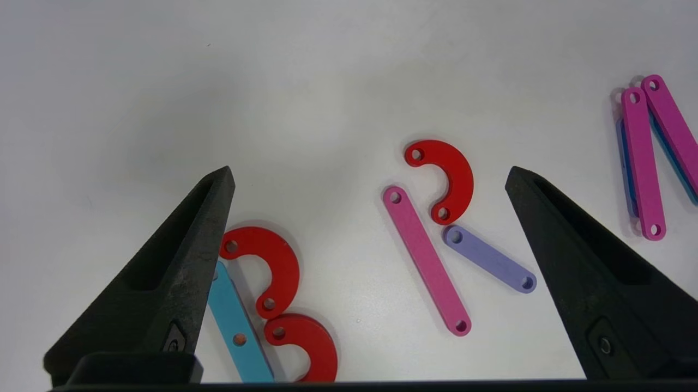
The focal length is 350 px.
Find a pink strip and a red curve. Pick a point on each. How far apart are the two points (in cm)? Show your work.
Pink strip: pixel (427, 261), depth ≈ 27.4 cm
Red curve: pixel (450, 177), depth ≈ 27.8 cm
Difference in the image plane ≈ 6.8 cm
Depth difference = 27.8 − 27.4 = 0.4 cm
Total distance = √(difference in the image plane² + depth difference²) = √(6.8² + 0.4²) = 6.8 cm
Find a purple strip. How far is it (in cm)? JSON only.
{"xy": [488, 258], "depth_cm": 28.0}
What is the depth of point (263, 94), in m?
0.27
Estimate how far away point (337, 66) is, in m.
0.27
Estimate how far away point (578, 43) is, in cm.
30.0
